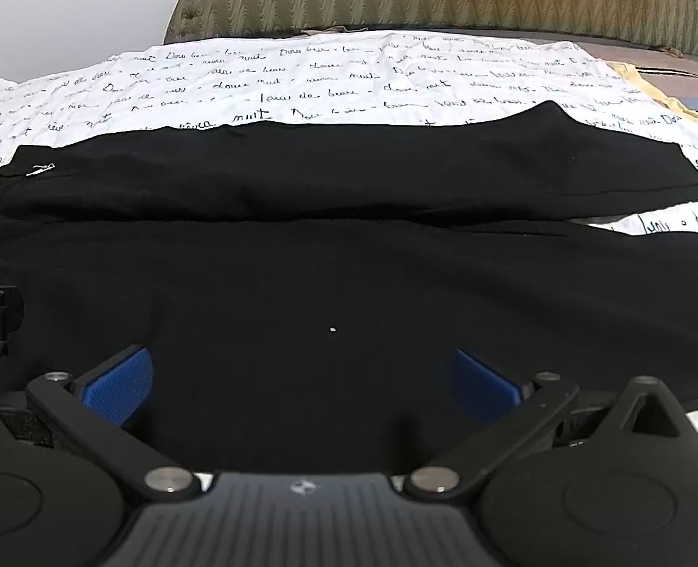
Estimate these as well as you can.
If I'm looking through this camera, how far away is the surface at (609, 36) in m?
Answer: 1.280 metres
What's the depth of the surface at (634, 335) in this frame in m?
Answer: 0.216 metres
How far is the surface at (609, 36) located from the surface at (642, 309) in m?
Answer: 1.585 metres
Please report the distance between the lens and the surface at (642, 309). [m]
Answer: 0.231 metres
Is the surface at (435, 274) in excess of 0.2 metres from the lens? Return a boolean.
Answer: true
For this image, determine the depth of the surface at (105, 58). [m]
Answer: 0.994 metres
